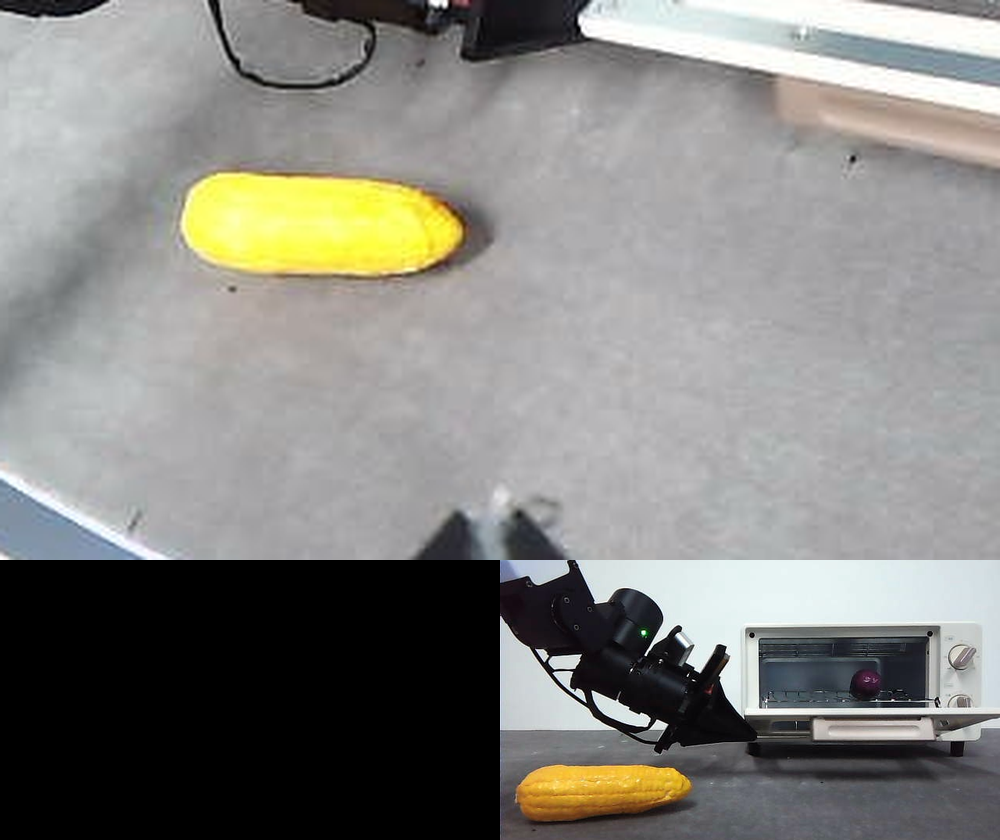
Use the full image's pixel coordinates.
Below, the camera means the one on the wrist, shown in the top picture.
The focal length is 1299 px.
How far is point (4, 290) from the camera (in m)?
0.642
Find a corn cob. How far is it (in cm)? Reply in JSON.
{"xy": [321, 220], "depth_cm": 53.6}
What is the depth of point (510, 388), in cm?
51.3
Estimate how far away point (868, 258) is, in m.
0.482
